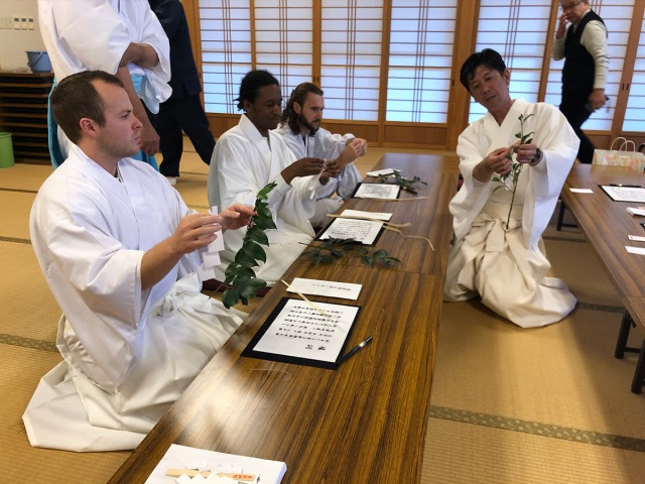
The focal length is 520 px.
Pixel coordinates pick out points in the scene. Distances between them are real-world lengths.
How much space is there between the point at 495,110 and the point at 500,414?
1.76m

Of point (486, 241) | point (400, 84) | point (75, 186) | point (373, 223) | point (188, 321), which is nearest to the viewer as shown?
point (75, 186)

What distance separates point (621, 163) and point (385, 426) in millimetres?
3646

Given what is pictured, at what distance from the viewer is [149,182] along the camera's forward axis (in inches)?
75.7

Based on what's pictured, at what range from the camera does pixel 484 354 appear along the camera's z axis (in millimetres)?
2461

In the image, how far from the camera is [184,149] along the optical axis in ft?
23.6

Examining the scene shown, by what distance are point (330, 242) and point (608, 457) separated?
1292 mm

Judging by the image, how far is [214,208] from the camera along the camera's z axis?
1607 mm

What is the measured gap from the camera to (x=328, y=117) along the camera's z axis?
7.81m

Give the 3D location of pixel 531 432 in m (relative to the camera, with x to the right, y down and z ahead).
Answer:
(0.78, 0.71, 1.94)

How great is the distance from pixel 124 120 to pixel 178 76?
3.46 m

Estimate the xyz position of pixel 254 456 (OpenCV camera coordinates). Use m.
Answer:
(-0.14, 0.44, 1.08)

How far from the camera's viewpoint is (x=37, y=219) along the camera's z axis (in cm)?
158

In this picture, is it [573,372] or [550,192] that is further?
[550,192]

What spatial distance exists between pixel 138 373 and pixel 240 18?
6921mm

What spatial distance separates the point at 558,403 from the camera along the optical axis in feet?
6.92

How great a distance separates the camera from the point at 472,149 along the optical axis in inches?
120

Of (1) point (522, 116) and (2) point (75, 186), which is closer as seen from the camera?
(2) point (75, 186)

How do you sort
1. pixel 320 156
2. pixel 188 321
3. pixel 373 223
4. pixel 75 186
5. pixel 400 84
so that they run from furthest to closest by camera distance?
pixel 400 84
pixel 320 156
pixel 373 223
pixel 188 321
pixel 75 186

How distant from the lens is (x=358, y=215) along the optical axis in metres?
2.68

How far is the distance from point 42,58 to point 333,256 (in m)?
5.68

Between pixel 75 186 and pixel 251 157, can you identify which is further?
pixel 251 157

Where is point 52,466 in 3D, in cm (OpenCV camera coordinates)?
(-84, 70, 162)
